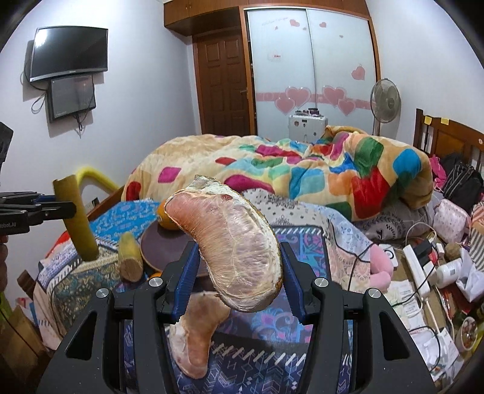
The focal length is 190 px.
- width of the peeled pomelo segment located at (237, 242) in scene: 0.05 m
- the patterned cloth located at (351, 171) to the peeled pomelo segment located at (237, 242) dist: 0.60 m
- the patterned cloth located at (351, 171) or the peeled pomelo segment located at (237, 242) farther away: The patterned cloth
